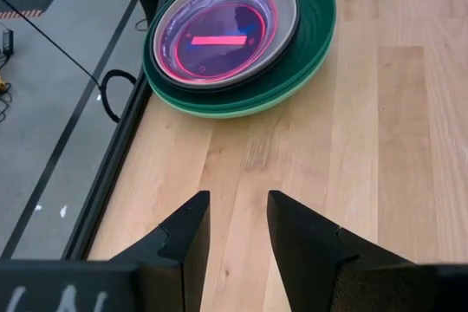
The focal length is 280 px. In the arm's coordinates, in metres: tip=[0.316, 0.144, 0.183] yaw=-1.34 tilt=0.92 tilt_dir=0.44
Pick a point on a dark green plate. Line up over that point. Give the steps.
Dark green plate: at (236, 102)
Going straight down, the gripper lands at: (279, 278)
Error right in the image ≈ -0.024 m
Error up in the image ≈ 0.179 m
Image right, in the arm's axes = (cos(yaw), sin(yaw)) = (cos(-1.34), sin(-1.34)) = (0.229, -0.973)
Image up, in the arm's axes = (-sin(yaw), cos(yaw)) = (0.973, 0.229)
Move = error right × image right + error up × image up = -0.024 × (0.229, -0.973) + 0.179 × (0.973, 0.229) = (0.169, 0.064) m
New position = tip + move = (0.316, 0.144) + (0.169, 0.064) = (0.485, 0.208) m
Length of the move = √(0.169² + 0.064²) = 0.181 m
Already lined up (within 0.02 m)? 0.181 ≥ 0.02, so no
